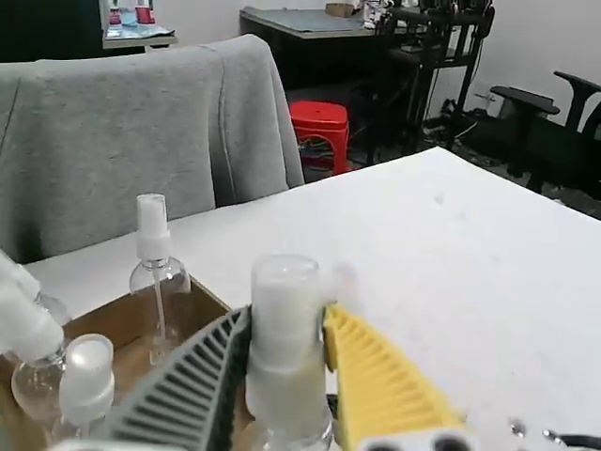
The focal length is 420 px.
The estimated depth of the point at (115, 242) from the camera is 507 mm.
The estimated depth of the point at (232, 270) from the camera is 473 mm.
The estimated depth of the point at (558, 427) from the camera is 327 mm.
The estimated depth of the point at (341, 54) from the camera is 2542 mm.
